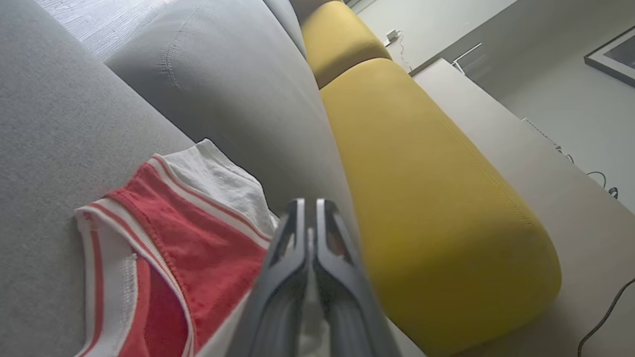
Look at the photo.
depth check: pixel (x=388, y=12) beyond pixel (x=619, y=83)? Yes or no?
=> yes
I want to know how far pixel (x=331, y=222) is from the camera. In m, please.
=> 0.10
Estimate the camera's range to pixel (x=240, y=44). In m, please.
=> 0.71
